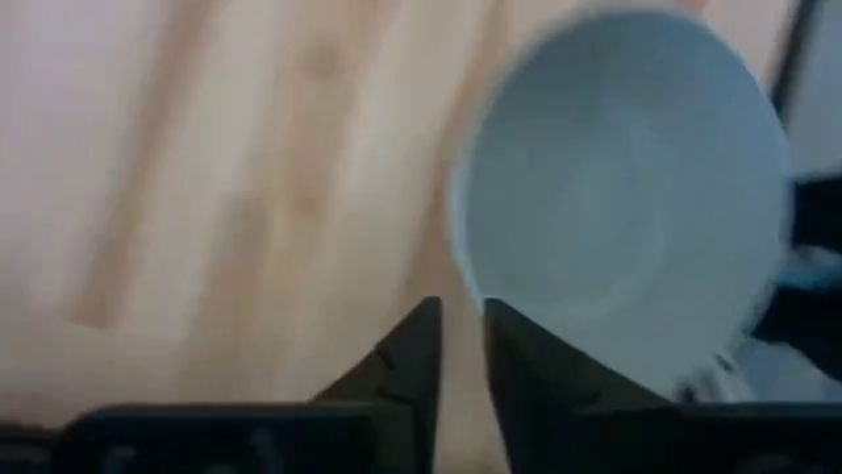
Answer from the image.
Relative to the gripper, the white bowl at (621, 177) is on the right.
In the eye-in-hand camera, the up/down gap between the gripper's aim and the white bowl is 0.5 centimeters up.
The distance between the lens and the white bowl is 25.0 centimeters.
